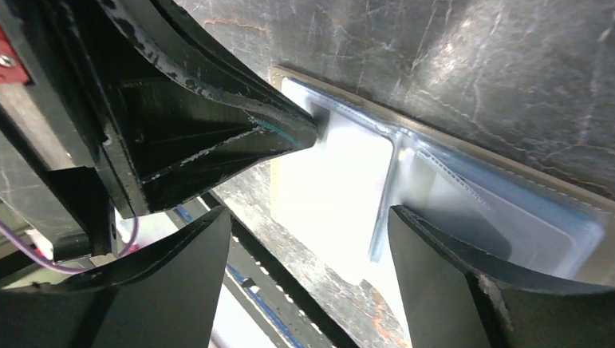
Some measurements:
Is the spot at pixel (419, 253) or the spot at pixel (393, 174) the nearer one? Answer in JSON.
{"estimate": "spot at pixel (419, 253)"}
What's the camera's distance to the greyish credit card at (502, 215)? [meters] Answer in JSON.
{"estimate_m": 0.115}
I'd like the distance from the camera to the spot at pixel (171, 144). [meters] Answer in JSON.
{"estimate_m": 0.124}
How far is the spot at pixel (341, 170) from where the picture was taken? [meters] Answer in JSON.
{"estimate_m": 0.169}
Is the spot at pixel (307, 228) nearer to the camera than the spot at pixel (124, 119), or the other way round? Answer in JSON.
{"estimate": "spot at pixel (124, 119)"}
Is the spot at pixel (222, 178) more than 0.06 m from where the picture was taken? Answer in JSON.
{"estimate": true}
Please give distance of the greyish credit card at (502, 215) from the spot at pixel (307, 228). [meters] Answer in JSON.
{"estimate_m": 0.123}
